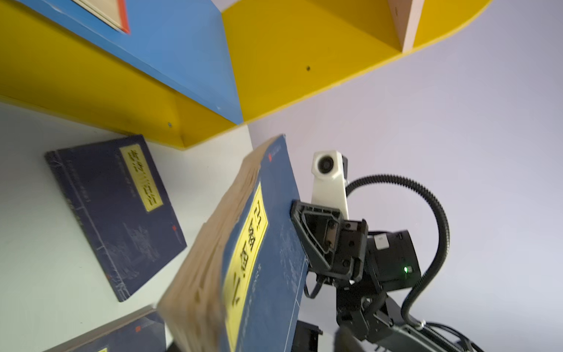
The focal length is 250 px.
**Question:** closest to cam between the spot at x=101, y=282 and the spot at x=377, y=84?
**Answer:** the spot at x=101, y=282

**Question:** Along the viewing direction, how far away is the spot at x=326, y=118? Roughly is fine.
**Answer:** roughly 31 inches

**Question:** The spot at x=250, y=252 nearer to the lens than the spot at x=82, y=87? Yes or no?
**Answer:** yes

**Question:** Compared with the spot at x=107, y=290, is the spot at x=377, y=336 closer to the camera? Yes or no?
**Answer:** no

